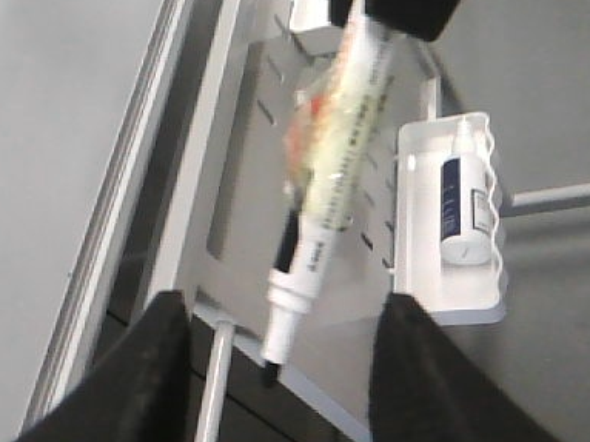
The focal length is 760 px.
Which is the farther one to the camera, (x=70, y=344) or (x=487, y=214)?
(x=487, y=214)

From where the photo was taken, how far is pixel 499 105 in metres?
1.288

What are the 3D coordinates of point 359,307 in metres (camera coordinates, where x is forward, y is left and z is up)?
(0.566, -0.047, -0.062)

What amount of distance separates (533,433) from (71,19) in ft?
0.902

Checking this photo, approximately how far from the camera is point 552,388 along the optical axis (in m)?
1.040

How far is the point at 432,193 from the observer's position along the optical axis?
0.683 metres

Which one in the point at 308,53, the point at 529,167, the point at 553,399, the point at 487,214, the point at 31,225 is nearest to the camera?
the point at 31,225

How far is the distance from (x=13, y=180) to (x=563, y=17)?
4.101 feet

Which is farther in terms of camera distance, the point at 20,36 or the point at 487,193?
the point at 487,193

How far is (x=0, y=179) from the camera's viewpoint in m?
0.263

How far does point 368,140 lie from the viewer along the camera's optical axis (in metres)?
0.199

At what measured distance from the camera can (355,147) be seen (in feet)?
0.643

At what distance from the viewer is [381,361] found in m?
0.124

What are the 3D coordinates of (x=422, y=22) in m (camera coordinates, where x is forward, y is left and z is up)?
(0.194, -0.033, 0.052)

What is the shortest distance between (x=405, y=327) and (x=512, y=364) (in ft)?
3.365

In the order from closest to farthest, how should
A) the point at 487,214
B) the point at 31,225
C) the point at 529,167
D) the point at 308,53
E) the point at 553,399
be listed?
the point at 31,225, the point at 308,53, the point at 487,214, the point at 553,399, the point at 529,167

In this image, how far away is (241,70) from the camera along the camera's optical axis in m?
0.430

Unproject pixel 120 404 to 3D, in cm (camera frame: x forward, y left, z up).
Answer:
(8.4, 1.9, -1.9)

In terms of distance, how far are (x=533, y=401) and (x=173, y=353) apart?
1.021 m

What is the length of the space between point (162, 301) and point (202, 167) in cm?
27.2

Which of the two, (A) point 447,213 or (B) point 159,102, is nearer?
(B) point 159,102

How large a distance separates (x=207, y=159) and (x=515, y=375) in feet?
2.631

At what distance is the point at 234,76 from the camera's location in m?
0.423
